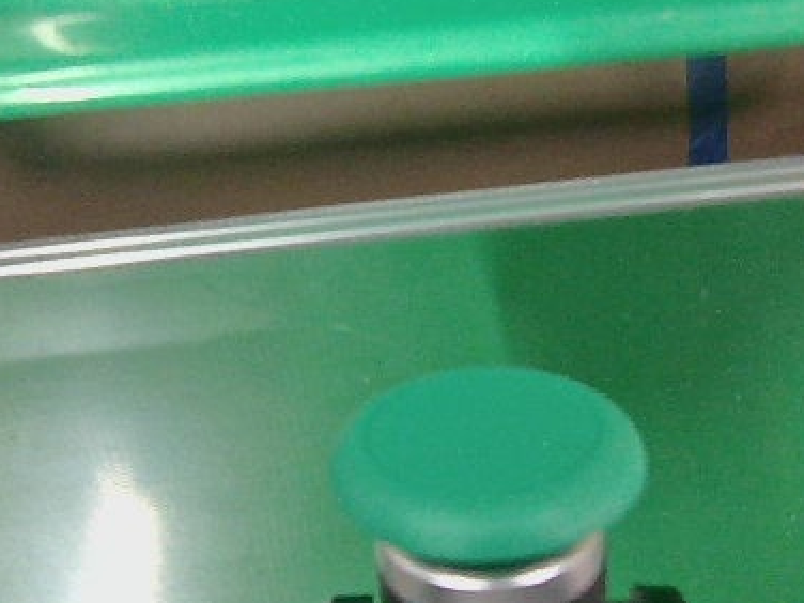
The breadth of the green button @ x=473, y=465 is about 0.041 meters.
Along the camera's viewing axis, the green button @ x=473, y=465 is 0.128 meters out.
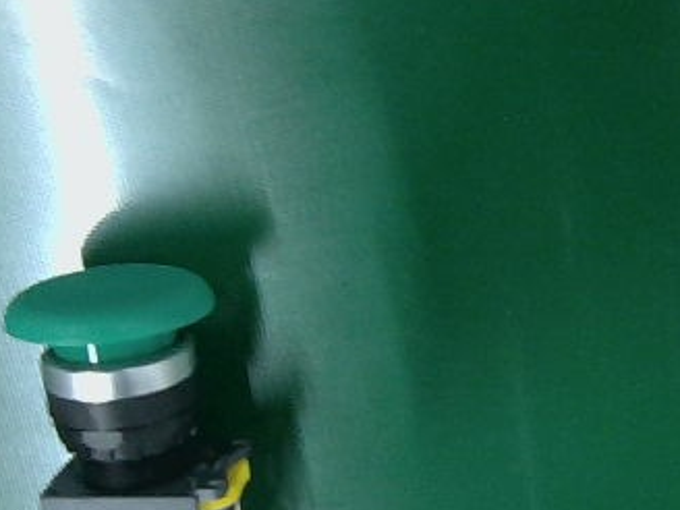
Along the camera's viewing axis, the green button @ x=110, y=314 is 0.169 meters out.
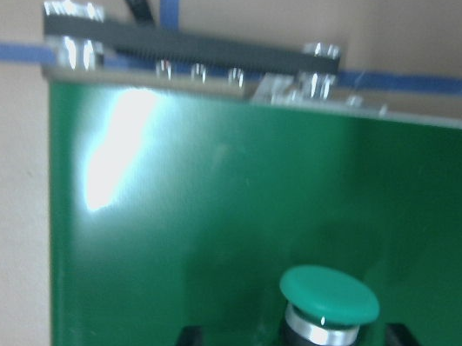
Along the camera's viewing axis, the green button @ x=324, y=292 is 0.150 meters out.
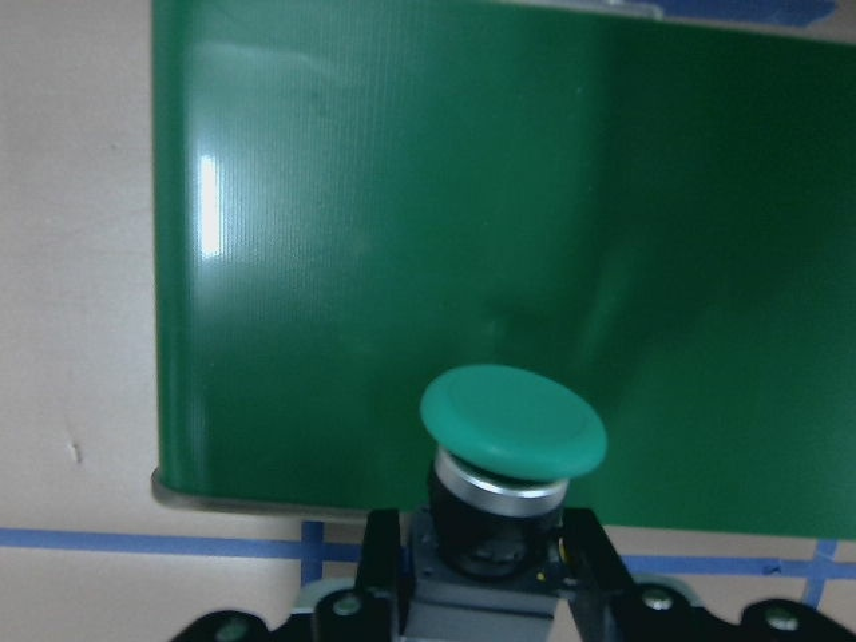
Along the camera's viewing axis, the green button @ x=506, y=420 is 0.134 meters out.
